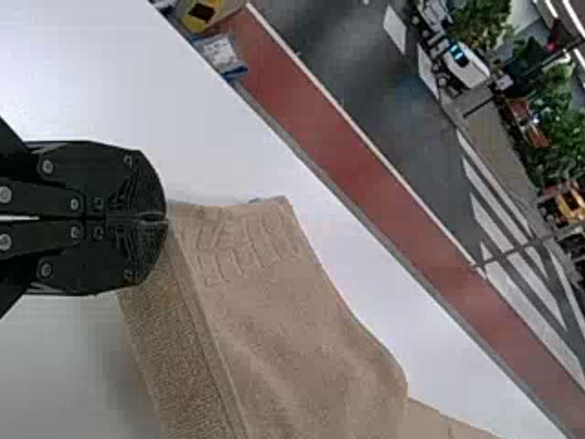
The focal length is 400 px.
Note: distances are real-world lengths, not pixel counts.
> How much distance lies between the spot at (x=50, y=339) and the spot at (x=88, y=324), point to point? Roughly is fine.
Estimated: 1 in.
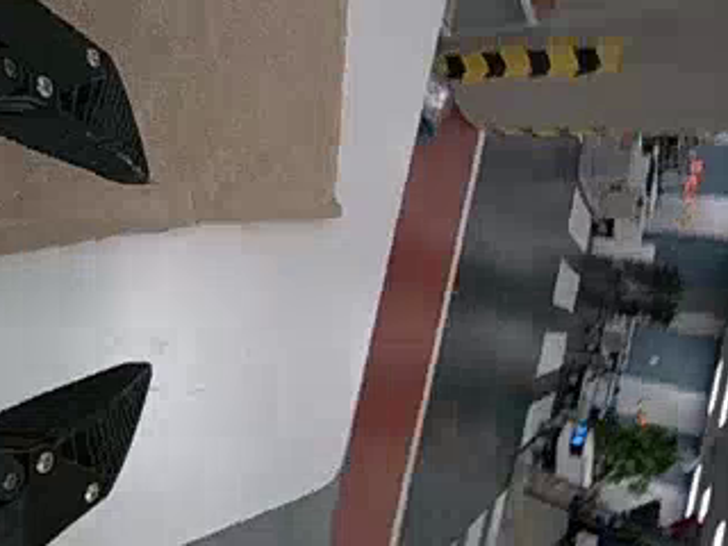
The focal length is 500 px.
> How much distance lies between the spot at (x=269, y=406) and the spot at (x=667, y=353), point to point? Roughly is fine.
Estimated: 565 in.
